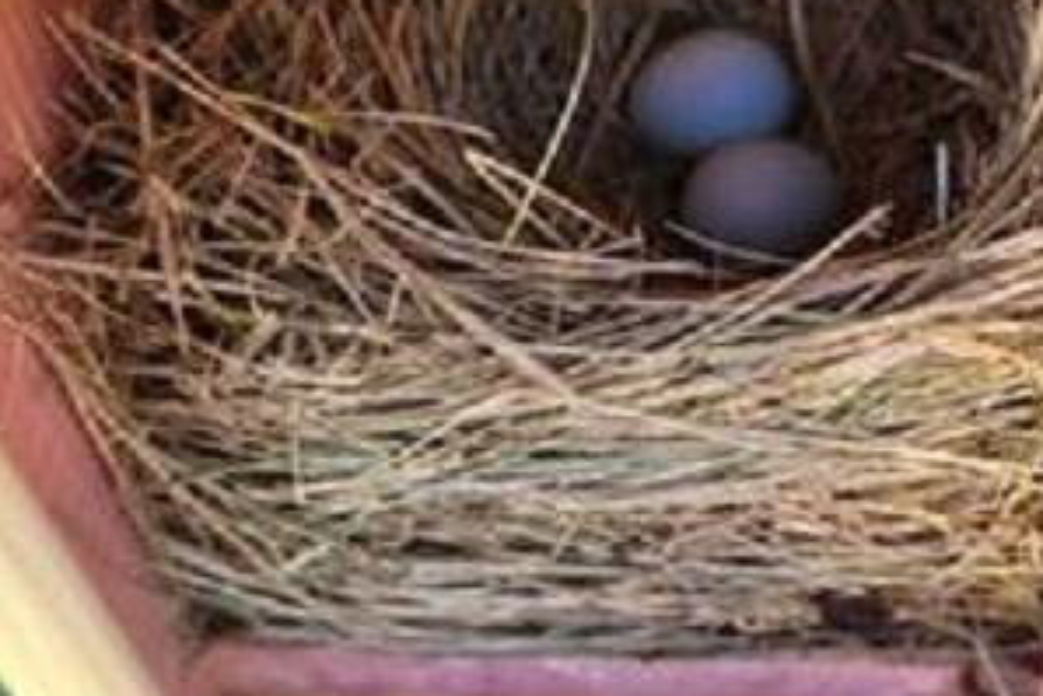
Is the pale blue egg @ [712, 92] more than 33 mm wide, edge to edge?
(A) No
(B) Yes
A
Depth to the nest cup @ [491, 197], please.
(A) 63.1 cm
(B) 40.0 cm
B
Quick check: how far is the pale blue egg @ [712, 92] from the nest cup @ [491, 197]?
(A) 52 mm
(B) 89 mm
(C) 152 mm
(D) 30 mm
A
